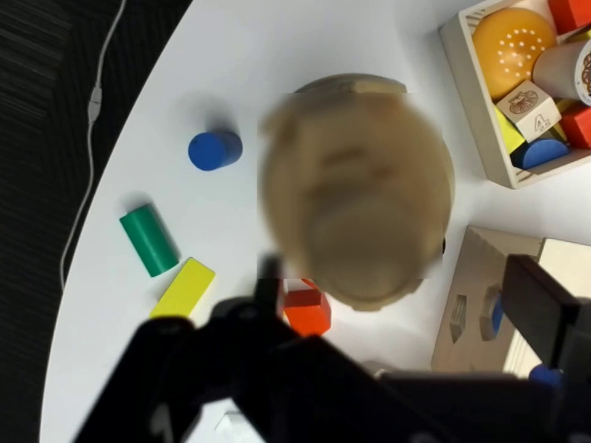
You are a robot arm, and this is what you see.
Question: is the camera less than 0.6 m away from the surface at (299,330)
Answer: Yes

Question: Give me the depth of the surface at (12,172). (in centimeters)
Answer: About 127.5 cm.

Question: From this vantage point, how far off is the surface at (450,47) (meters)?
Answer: Depth: 0.358 m.

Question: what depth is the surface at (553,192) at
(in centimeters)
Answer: The depth is 39.0 cm.

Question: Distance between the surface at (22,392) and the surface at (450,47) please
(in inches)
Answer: Around 62.5 in, point to point.

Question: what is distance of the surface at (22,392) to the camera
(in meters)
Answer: Around 1.423 m.

